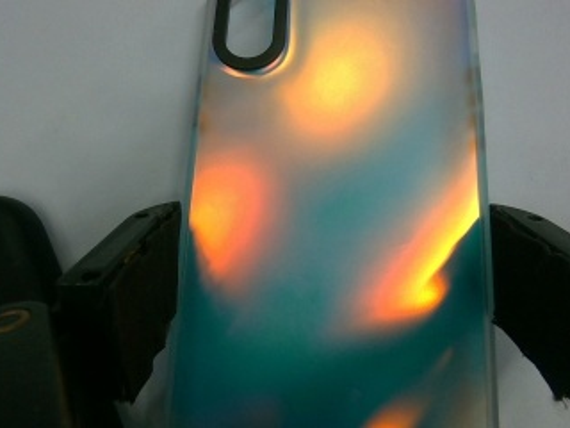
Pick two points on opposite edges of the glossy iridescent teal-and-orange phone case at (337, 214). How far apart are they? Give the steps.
Actual span ≈ 6.9 cm
Opposite edges: (184, 214), (488, 214)
Apparent span = 488 - 184 = 304 px
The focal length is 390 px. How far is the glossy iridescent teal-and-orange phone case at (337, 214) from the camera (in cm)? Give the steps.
Depth = focal length · actual span / apparent span = 390 · 6.9 / 304 = 8.9 cm
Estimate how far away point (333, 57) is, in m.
0.096
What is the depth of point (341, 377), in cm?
8.0
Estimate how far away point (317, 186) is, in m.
0.088
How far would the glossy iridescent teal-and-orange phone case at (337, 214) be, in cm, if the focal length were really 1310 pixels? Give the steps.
Depth = focal length · actual span / apparent span = 1310 · 6.9 / 304 = 29.7 cm
